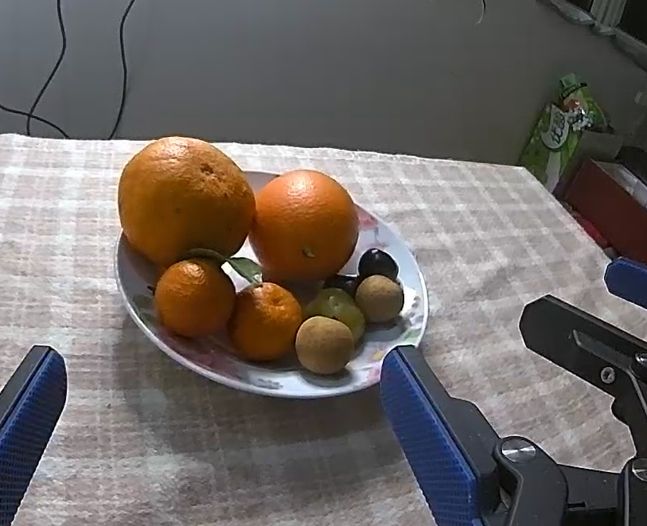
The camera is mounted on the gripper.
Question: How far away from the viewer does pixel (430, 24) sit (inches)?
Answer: 27.6

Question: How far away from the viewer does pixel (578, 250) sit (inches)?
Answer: 17.7

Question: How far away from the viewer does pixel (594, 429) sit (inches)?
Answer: 10.9

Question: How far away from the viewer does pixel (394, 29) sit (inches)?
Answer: 27.0

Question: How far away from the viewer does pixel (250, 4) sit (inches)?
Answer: 23.1

